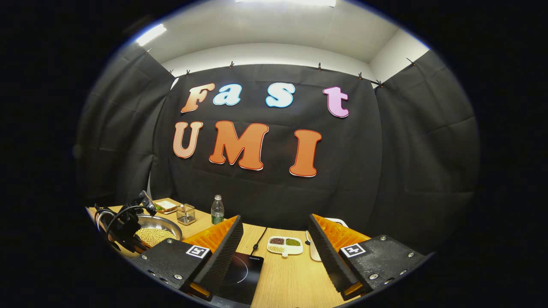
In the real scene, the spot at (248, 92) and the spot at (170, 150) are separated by 711 mm, point to point.
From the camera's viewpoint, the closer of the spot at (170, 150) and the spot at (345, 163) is the spot at (345, 163).
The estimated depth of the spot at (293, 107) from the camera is 703 mm.
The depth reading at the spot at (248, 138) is 746 mm.
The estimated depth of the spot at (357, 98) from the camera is 657 mm.
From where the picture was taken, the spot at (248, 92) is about 740 mm away.
